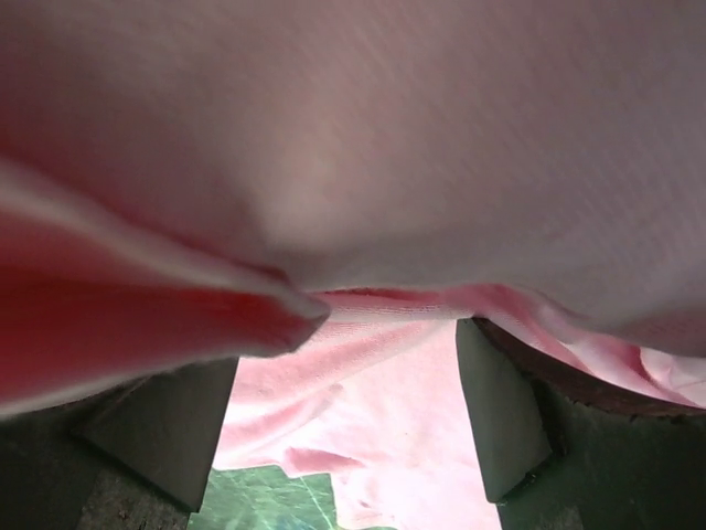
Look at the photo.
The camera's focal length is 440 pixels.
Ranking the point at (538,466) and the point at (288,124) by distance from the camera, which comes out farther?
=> point at (288,124)
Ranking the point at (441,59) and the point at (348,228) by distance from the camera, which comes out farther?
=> point at (348,228)
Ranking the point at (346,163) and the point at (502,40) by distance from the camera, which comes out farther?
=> point at (346,163)
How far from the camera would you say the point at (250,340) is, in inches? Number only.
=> 5.7
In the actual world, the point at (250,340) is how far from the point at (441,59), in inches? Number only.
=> 4.0
